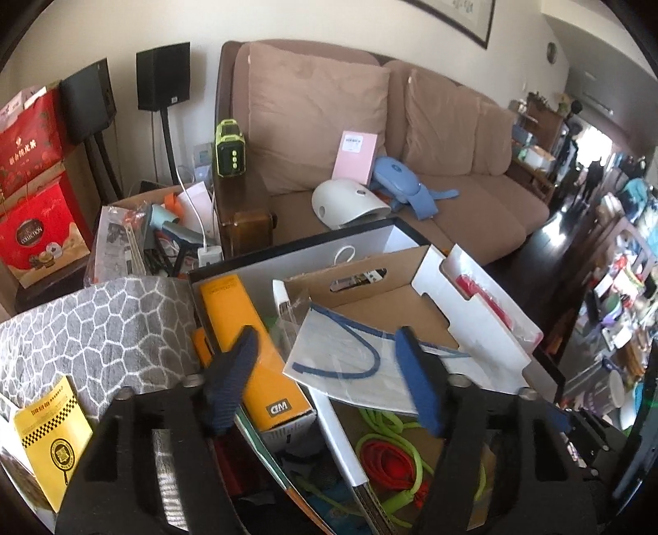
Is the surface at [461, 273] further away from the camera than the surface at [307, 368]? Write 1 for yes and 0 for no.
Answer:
1
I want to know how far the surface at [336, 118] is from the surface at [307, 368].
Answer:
81.3 cm.
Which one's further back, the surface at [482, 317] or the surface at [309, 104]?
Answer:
The surface at [309, 104].
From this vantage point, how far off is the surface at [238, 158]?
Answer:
47.1 cm.
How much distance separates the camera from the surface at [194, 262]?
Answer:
54.7 cm.
